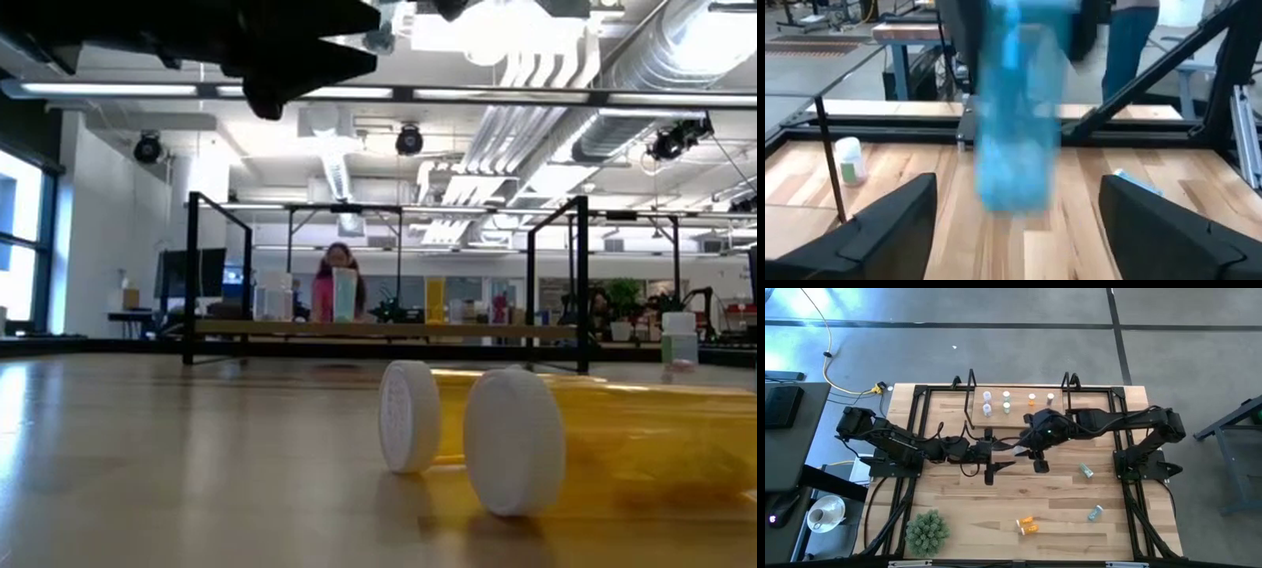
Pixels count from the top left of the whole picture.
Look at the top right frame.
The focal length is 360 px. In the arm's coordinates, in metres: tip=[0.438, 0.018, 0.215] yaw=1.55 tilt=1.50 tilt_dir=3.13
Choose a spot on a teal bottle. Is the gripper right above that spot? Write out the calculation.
Teal bottle: at (1019, 94)
Spot straight below the gripper: (1026, 191)
Offset right in the picture ≈ -0.001 m
Offset up in the picture ≈ 0.010 m
Picture right, in the arm's axes = (cos(yaw), sin(yaw)) = (cos(1.55), sin(1.55)) = (0.021, 1.000)
Picture up, in the arm's axes = (-sin(yaw), cos(yaw)) = (-1.000, 0.021)
Move = offset right · picture right + offset up · picture up = -0.001 · (0.021, 1.000) + 0.010 · (-1.000, 0.021) = (-0.010, -0.001) m
Goal = tip + move = (0.438, 0.018) + (-0.010, -0.001) = (0.428, 0.017) m
Distance to move = √((-0.010)² + (-0.001)²) = 0.010 m
Lined up (within 0.02 m)? 0.010 < 0.02, so yes
